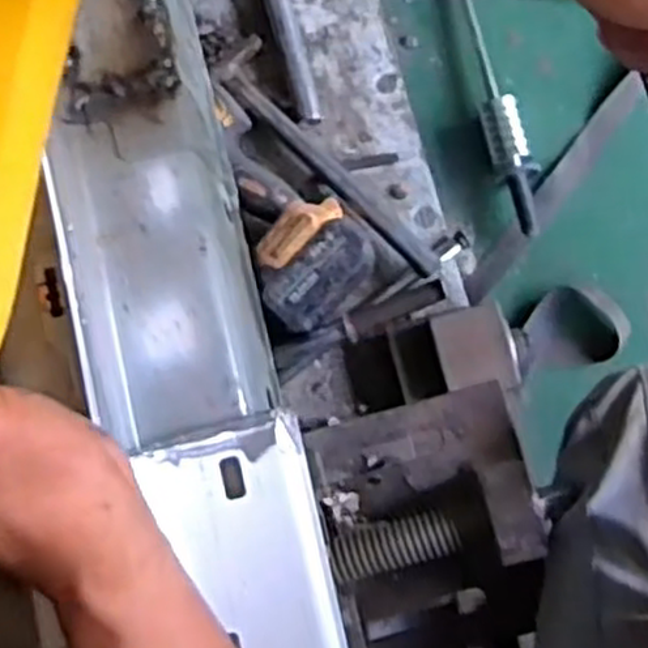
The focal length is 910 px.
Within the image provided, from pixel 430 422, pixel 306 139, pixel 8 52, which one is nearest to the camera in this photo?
pixel 8 52

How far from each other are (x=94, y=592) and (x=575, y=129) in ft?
4.324

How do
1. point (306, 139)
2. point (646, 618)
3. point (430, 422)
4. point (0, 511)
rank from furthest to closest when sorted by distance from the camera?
point (306, 139), point (430, 422), point (646, 618), point (0, 511)

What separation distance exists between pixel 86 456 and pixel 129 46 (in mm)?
243

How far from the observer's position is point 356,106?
3.067 ft

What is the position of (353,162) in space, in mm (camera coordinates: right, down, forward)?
(30, -166, 933)

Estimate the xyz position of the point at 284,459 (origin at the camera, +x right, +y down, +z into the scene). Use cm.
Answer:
(-1.9, 6.4, 43.9)

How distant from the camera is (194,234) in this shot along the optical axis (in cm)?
46.6

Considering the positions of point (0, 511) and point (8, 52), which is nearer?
point (0, 511)

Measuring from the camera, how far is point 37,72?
353 millimetres

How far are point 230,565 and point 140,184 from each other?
193 millimetres

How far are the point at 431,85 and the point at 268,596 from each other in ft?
3.921

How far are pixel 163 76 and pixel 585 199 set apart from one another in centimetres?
99.4

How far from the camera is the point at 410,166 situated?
36.31 inches

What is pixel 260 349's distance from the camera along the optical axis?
0.520m

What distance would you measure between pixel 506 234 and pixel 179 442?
41.10 inches

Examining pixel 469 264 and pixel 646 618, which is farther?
pixel 469 264

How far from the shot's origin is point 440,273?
878mm

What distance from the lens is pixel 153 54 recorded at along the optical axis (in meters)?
0.480

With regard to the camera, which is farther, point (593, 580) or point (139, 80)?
point (593, 580)

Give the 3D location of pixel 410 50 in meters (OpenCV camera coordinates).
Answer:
(0.144, -0.455, 1.501)

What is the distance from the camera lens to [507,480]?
0.566m

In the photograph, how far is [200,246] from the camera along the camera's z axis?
46.5 cm
